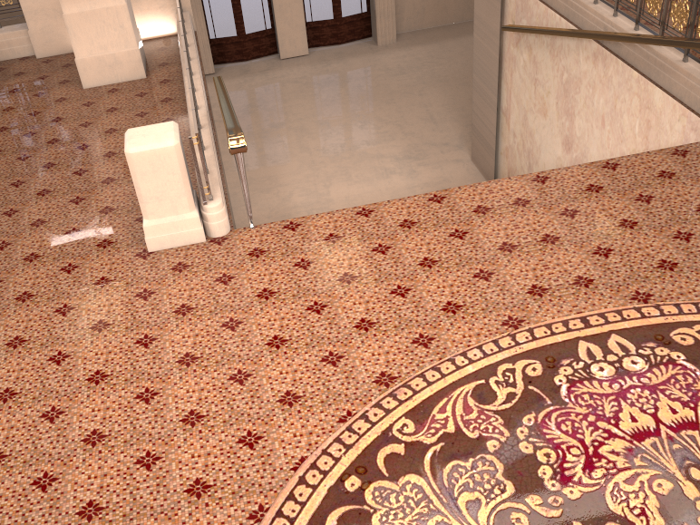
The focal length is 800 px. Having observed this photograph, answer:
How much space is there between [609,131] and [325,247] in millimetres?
4139

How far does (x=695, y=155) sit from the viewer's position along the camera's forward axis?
6.48 meters

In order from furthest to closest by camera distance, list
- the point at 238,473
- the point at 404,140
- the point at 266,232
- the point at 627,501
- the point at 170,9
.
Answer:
the point at 404,140 > the point at 170,9 > the point at 266,232 > the point at 238,473 > the point at 627,501

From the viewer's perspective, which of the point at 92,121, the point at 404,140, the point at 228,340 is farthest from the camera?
the point at 404,140

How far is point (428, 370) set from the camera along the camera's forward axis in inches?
184

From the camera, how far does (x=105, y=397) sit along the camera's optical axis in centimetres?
468

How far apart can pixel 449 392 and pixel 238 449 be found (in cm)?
123

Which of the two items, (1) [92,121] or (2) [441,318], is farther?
(1) [92,121]

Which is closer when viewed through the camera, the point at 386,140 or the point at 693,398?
the point at 693,398

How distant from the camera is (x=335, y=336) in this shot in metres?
4.99

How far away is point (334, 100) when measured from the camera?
51.7 ft

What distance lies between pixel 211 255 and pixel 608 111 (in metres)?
4.76

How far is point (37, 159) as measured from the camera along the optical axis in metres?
7.58

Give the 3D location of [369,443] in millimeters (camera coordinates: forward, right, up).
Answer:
(4209, 106, -969)

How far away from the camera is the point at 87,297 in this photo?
559 cm

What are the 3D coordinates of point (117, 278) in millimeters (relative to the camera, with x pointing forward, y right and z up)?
(5753, -1687, -116)

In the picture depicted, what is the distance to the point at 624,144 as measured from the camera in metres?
8.34

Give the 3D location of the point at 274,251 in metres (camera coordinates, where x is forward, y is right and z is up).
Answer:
(5.87, -0.55, 0.08)

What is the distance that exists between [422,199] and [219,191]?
1.56m

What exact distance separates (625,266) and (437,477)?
86.3 inches

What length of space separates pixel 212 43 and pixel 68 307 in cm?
1312

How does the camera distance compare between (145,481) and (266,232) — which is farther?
(266,232)

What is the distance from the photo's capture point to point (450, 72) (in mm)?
16338
